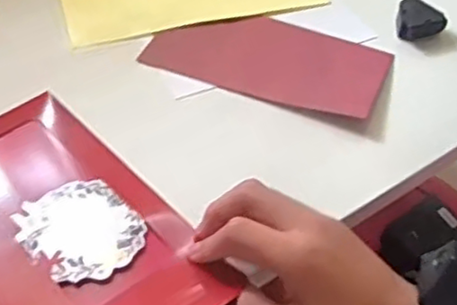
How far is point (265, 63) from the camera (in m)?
0.49
